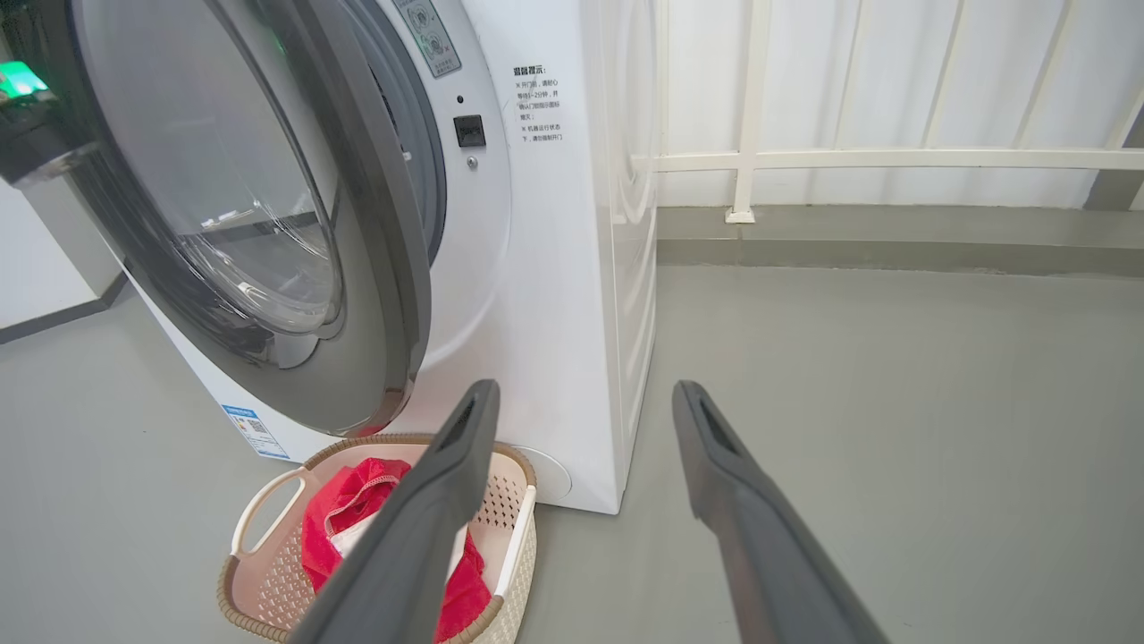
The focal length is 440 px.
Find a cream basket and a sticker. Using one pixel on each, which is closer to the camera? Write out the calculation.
Cream basket: pixel (264, 582), depth ≈ 42.6 cm
Sticker: pixel (538, 88), depth ≈ 28.4 cm
Comparison: 28.4 < 42.6
Answer: sticker
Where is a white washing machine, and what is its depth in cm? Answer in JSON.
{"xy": [447, 113], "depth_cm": 32.7}
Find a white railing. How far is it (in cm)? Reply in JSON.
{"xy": [963, 155], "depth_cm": 93.0}
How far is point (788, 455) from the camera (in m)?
0.586
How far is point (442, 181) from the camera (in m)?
0.359
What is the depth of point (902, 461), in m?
0.554
